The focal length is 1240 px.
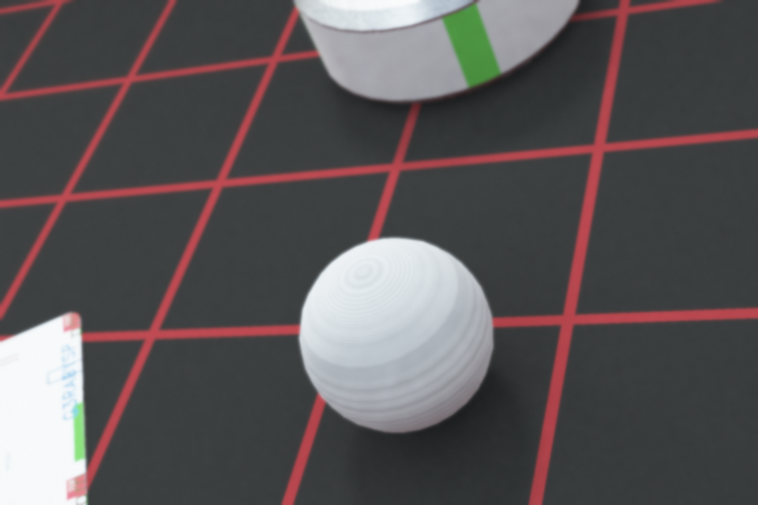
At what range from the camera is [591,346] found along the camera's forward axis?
0.28 m

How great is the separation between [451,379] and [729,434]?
0.190 ft

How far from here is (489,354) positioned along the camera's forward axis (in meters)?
0.27

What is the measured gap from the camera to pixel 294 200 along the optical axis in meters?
0.35

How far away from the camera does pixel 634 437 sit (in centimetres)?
26.1

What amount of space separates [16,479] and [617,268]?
0.524ft

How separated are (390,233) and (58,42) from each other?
0.20 meters

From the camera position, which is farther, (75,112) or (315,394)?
(75,112)

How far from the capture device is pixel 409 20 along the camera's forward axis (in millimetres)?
339

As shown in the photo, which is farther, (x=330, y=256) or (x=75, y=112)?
(x=75, y=112)

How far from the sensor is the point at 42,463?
31.6 cm

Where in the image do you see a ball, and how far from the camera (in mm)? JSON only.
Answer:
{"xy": [396, 335], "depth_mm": 253}

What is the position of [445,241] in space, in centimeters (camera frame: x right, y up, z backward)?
(1.7, 0.3, -32.1)

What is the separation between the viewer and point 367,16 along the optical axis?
34.5 centimetres

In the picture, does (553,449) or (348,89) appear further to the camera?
(348,89)

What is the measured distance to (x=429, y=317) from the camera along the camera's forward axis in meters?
0.26

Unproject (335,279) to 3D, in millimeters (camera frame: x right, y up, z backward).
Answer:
(-9, -6, -263)

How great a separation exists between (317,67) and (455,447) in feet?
0.54
